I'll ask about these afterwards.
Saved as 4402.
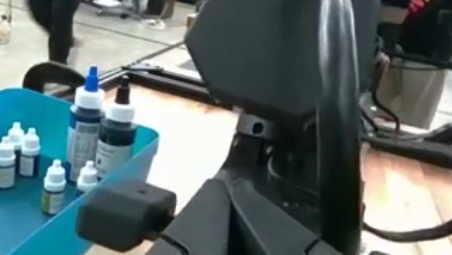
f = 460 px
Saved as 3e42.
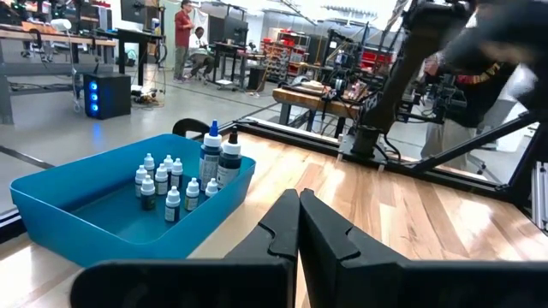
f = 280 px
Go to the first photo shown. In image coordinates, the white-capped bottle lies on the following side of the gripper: left.
